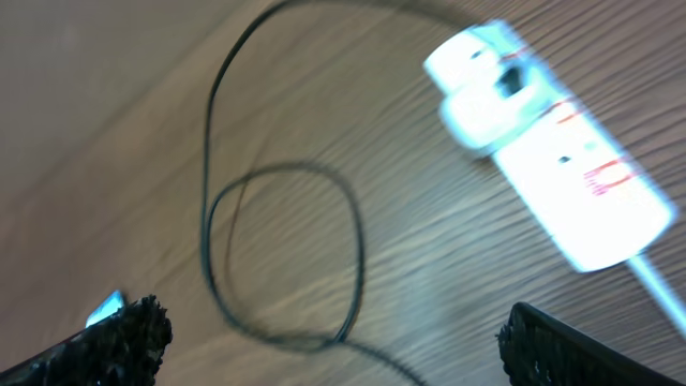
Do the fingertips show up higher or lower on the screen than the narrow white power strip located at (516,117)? lower
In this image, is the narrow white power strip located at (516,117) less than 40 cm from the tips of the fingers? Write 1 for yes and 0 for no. 1
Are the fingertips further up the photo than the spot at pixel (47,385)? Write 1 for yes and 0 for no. 1
